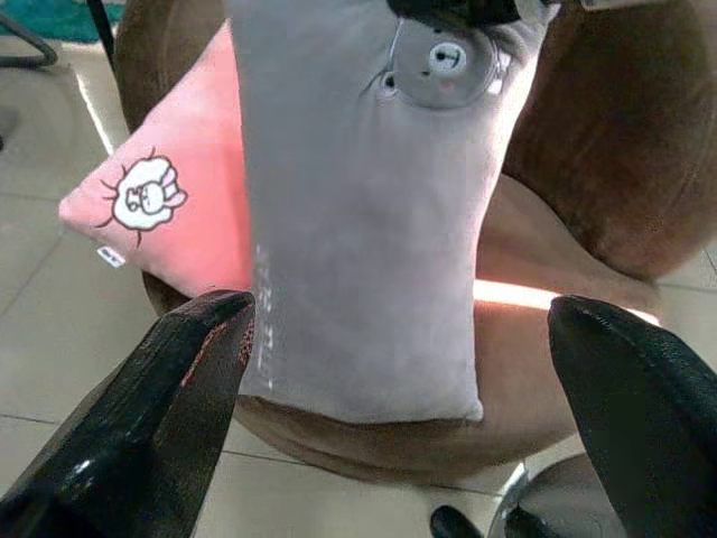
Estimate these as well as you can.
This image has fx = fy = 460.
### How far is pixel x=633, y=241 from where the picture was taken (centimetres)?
~66 centimeters

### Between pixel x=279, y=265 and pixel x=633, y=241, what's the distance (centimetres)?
~54 centimeters

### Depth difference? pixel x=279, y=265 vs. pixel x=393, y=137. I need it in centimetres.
~6 centimeters

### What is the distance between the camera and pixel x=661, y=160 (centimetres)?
~58 centimeters

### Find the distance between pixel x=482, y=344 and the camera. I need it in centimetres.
~55 centimeters

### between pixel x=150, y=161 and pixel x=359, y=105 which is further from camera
Pixel x=150, y=161

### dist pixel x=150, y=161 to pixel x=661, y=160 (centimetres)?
~62 centimeters

